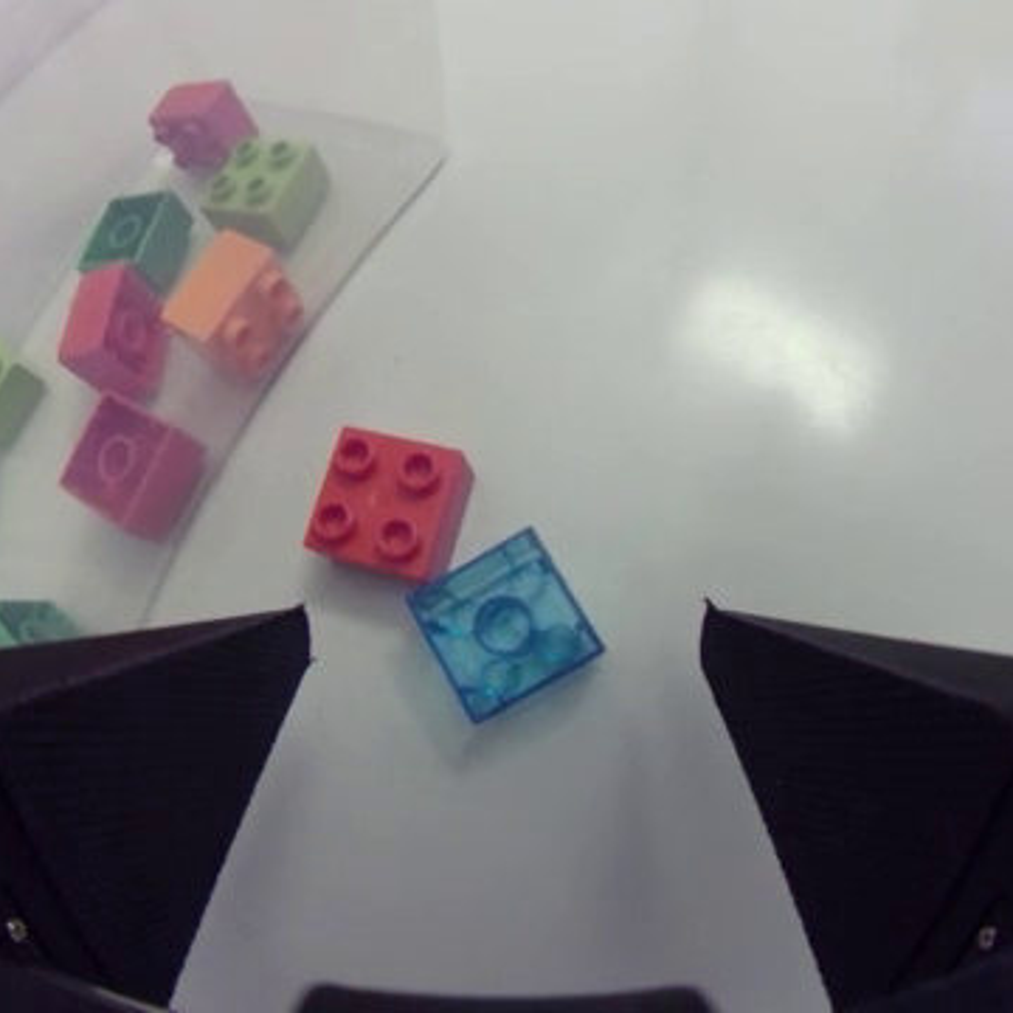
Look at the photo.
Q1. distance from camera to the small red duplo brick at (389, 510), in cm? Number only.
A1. 14

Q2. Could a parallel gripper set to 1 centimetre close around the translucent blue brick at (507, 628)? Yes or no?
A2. No

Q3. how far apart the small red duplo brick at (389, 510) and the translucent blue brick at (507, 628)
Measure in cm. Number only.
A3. 4

